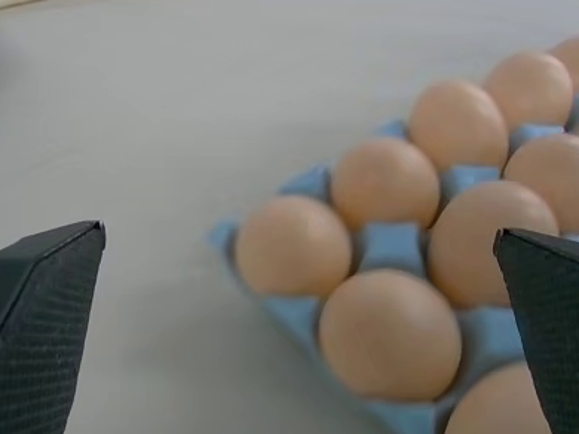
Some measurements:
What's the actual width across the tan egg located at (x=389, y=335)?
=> 41 millimeters
